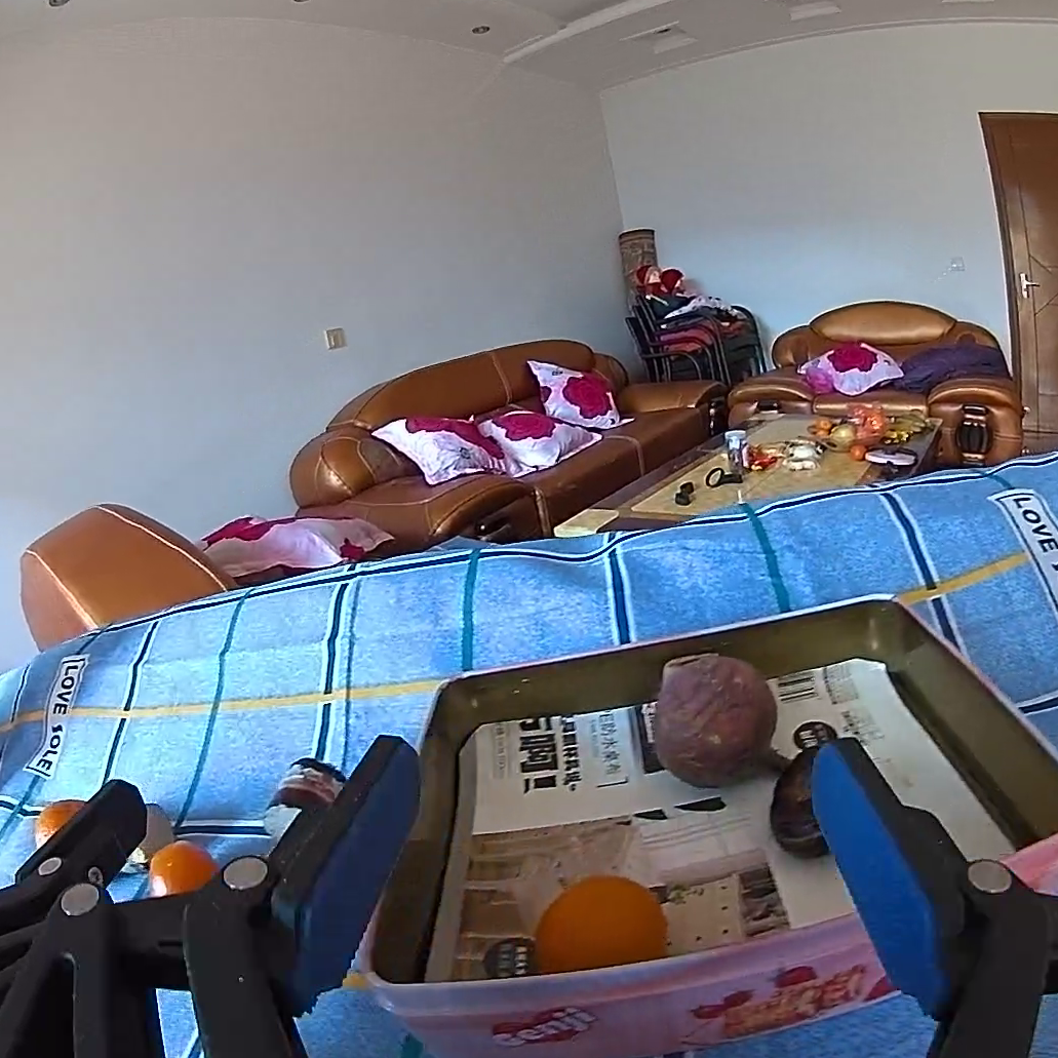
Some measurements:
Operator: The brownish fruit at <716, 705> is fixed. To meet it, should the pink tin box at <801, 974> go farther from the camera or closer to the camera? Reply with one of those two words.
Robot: farther
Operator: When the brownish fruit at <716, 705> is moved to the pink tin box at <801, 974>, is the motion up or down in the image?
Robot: down
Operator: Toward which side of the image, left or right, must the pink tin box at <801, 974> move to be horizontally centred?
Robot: left
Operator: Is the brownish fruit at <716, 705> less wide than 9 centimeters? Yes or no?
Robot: Yes.
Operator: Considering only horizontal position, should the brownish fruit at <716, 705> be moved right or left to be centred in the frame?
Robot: left
